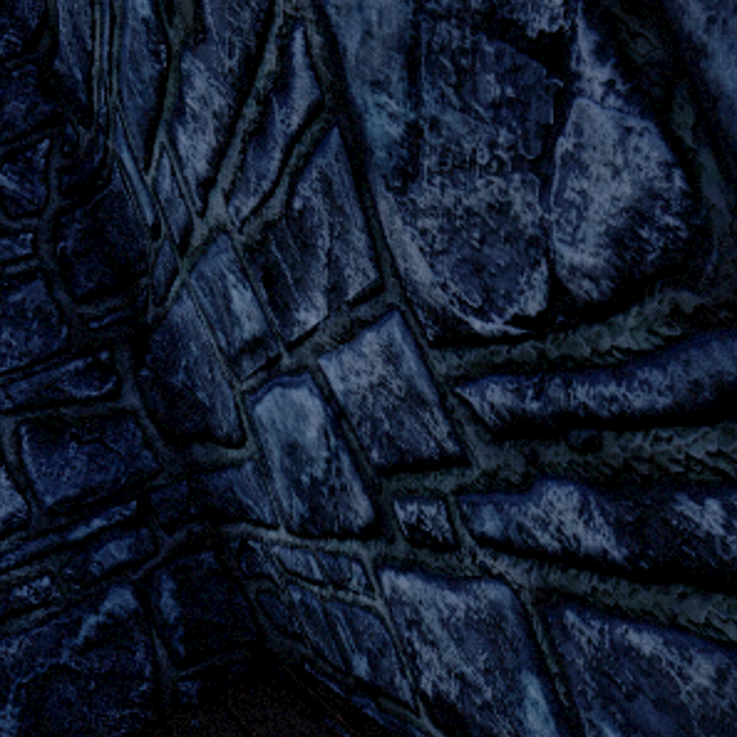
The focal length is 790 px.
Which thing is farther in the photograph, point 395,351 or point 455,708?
point 455,708

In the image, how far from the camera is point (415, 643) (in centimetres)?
239

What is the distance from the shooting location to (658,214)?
3.42ft

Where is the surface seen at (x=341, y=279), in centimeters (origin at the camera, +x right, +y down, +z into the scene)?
(-8, -22, 196)

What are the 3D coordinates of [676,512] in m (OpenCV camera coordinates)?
(0.43, 0.21, 1.20)

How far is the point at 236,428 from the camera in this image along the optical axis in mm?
3558

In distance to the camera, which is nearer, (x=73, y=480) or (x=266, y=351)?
(x=266, y=351)

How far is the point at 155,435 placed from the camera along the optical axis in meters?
4.39

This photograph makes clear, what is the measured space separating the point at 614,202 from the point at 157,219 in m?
2.81

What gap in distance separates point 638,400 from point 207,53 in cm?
166

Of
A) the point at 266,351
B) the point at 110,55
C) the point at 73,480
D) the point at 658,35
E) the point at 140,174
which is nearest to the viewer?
the point at 658,35

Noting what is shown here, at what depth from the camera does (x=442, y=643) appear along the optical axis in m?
2.19

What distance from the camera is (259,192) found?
2.26 metres

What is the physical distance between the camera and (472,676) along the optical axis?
2078 millimetres

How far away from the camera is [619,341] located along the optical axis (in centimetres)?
118

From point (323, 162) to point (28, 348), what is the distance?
308cm

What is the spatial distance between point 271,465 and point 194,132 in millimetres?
1337

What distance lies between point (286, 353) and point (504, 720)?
1.23 m

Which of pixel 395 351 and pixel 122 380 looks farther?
pixel 122 380

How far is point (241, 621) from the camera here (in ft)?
14.3

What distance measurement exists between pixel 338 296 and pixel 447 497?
0.57m

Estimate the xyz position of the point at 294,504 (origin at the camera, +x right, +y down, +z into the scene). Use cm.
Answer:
(-31, 54, 311)

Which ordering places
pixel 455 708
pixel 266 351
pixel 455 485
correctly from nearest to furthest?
pixel 455 485, pixel 455 708, pixel 266 351
